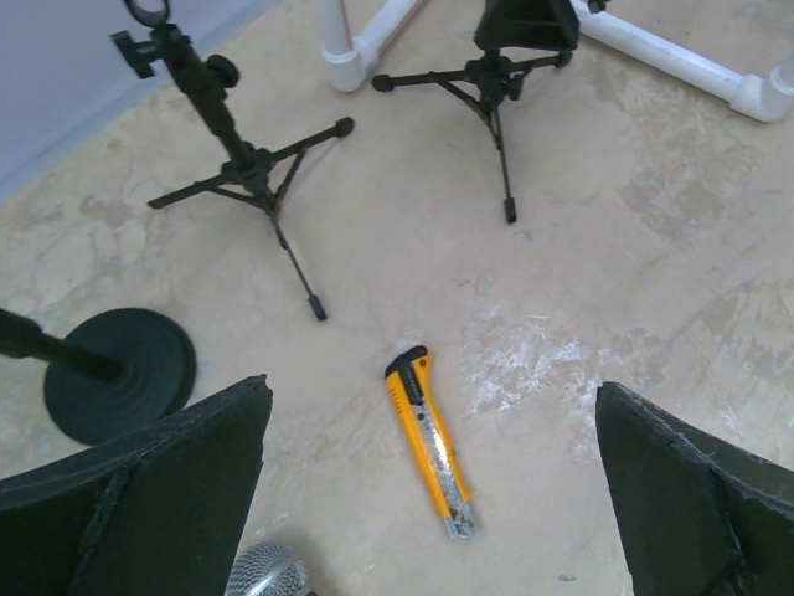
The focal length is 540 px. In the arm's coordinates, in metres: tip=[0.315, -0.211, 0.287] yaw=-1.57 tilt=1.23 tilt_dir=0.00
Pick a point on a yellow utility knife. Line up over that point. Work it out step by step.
Yellow utility knife: pixel (408, 369)
Going straight down, the gripper lands at: (448, 470)
Offset right in the image ≈ -0.032 m
Offset up in the image ≈ 0.074 m
Image right, in the arm's axes = (cos(yaw), sin(yaw)) = (cos(-1.57), sin(-1.57)) = (0.001, -1.000)
Image up, in the arm's axes = (-sin(yaw), cos(yaw)) = (1.000, 0.001)
Move = offset right × image right + offset up × image up = -0.032 × (0.001, -1.000) + 0.074 × (1.000, 0.001) = (0.074, 0.032) m
Target = tip + move = (0.315, -0.211) + (0.074, 0.032) = (0.389, -0.179) m
Distance to move = √(0.074² + 0.032²) = 0.081 m
Lined up already (within 0.02 m)? 0.081 ≥ 0.02, so no
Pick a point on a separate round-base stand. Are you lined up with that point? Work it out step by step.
Separate round-base stand: pixel (97, 409)
Going straight down, the gripper lands at: (448, 470)
Offset right in the image ≈ -0.262 m
Offset up in the image ≈ 0.041 m
Image right, in the arm's axes = (cos(yaw), sin(yaw)) = (cos(-1.57), sin(-1.57)) = (0.001, -1.000)
Image up, in the arm's axes = (-sin(yaw), cos(yaw)) = (1.000, 0.001)
Move = offset right × image right + offset up × image up = -0.262 × (0.001, -1.000) + 0.041 × (1.000, 0.001) = (0.041, 0.262) m
Target = tip + move = (0.315, -0.211) + (0.041, 0.262) = (0.356, 0.051) m
Distance to move = √(0.041² + 0.262²) = 0.265 m
Lined up (within 0.02 m)? 0.265 ≥ 0.02, so no
